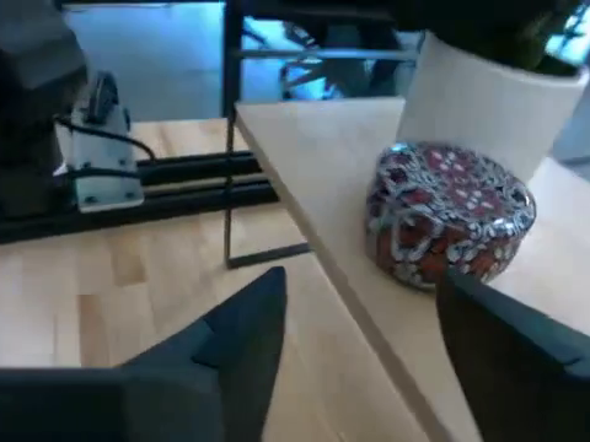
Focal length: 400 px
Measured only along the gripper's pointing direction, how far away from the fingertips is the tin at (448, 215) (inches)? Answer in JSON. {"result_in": 1.1}
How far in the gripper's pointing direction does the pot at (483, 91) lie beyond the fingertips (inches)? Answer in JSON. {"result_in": 3.0}
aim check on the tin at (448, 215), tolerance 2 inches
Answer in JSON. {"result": true}
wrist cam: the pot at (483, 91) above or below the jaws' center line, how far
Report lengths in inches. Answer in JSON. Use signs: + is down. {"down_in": -1.9}
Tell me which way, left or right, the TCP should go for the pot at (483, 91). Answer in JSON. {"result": "right"}
